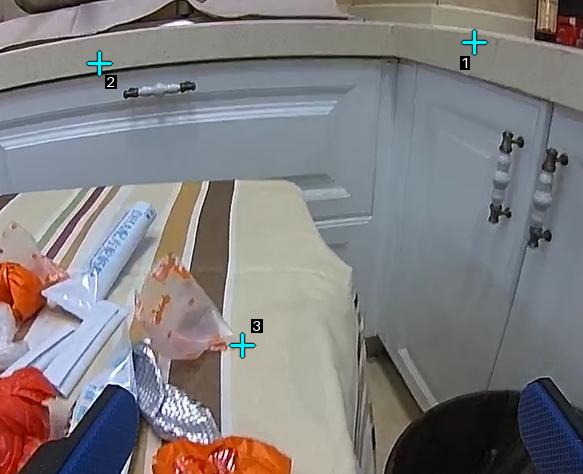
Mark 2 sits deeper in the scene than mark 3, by 15.8 inches.
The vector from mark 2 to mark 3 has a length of 23.5 inches.
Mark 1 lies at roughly 21.1 inches from the camera.
